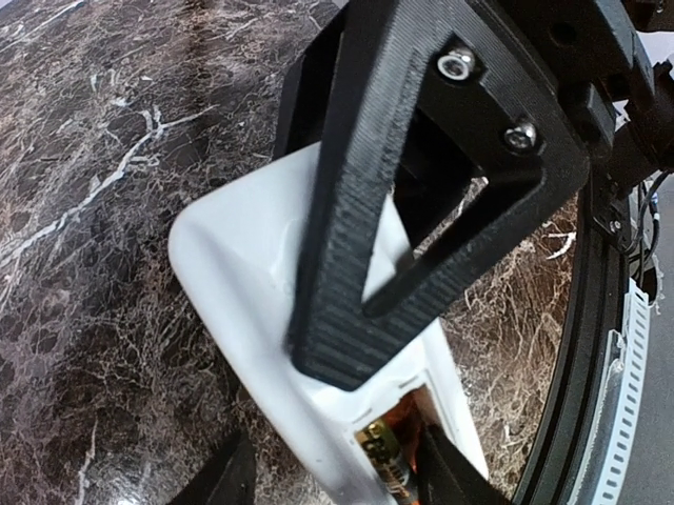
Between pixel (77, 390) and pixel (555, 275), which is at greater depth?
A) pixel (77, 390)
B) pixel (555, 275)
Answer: B) pixel (555, 275)
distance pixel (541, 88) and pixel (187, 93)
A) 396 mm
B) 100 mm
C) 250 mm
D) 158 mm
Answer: C) 250 mm
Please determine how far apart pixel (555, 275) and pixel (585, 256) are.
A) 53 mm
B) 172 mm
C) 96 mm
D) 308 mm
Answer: A) 53 mm
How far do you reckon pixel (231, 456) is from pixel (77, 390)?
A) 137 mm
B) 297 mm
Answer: A) 137 mm
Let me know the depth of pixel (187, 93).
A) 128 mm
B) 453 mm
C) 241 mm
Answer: C) 241 mm
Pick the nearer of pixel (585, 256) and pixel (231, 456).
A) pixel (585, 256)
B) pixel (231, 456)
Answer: B) pixel (231, 456)
